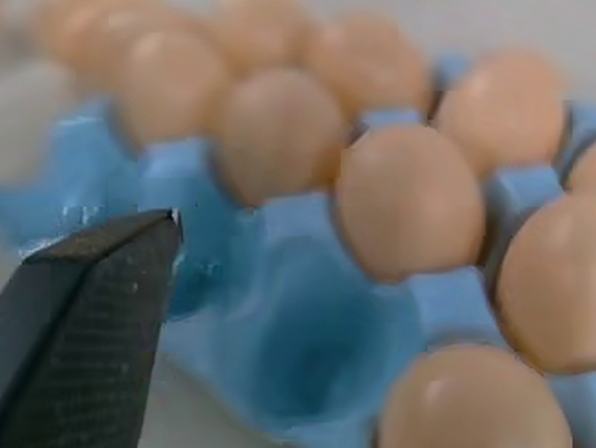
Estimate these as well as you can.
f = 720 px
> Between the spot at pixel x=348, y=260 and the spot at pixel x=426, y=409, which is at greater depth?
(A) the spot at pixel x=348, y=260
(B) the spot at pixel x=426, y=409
A
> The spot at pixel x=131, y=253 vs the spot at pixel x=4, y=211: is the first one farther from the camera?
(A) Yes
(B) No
B
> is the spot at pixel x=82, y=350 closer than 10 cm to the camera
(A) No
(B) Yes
B
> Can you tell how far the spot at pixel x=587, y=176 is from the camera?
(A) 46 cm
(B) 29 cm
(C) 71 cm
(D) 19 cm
D
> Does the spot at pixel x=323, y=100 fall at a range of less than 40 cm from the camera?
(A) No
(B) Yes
B
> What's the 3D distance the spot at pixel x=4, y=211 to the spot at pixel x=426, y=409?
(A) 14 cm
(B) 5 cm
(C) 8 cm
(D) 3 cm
A
